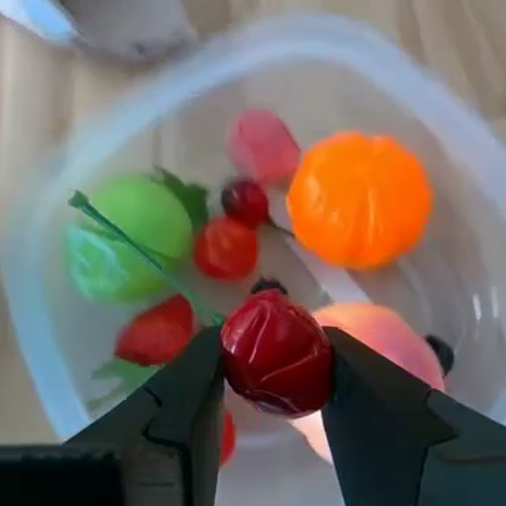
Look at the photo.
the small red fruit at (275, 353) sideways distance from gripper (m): left 0.003
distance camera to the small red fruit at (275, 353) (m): 0.089
